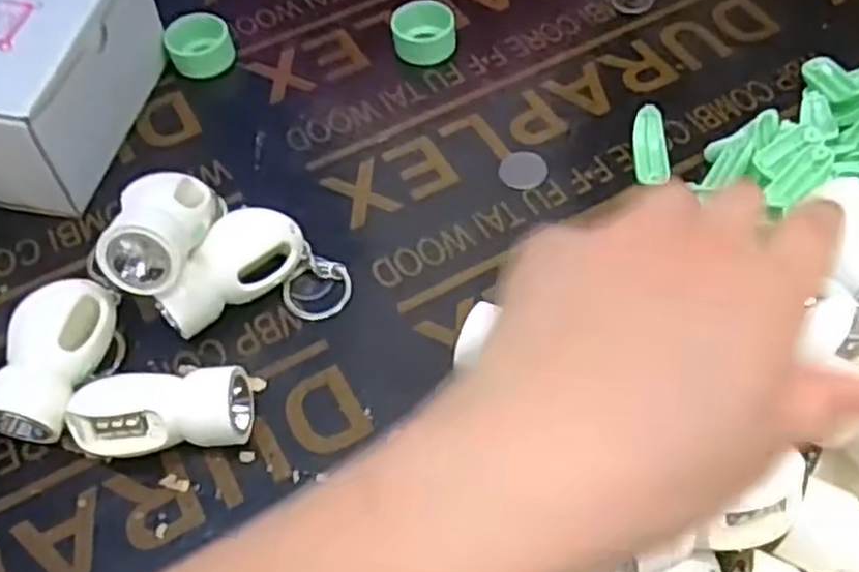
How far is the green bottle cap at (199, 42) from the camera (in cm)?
42.4
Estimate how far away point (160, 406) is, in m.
0.29
